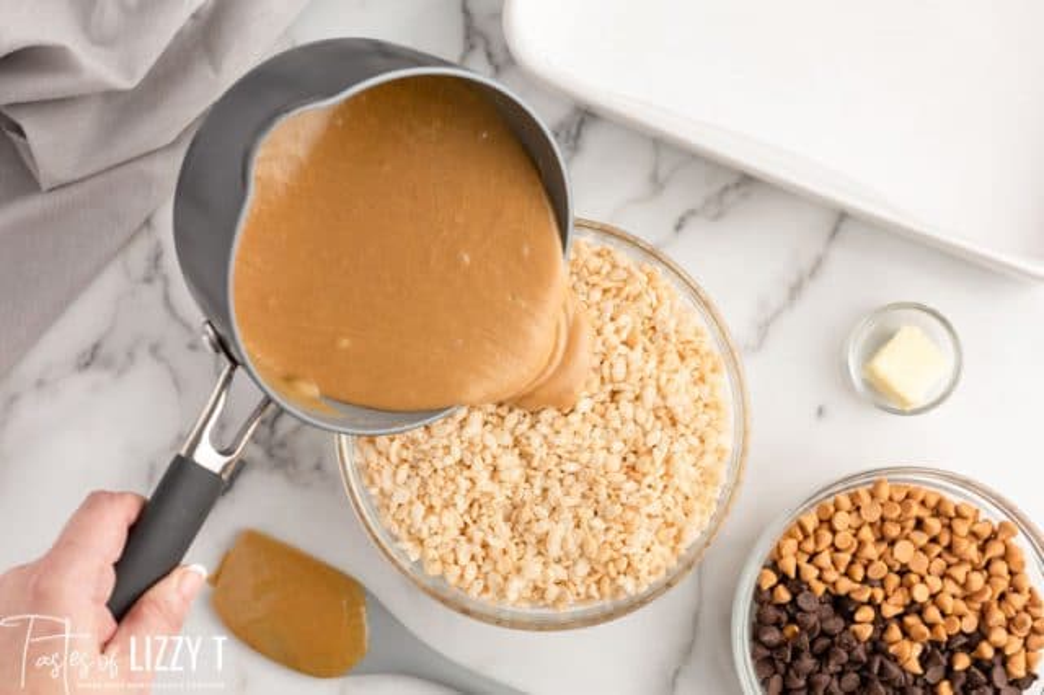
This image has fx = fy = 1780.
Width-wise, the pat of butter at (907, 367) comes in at 39 millimetres.
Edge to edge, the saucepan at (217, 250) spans 159 millimetres.
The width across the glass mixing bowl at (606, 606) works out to 237 millimetres.
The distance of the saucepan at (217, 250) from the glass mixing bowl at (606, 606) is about 367 millimetres.
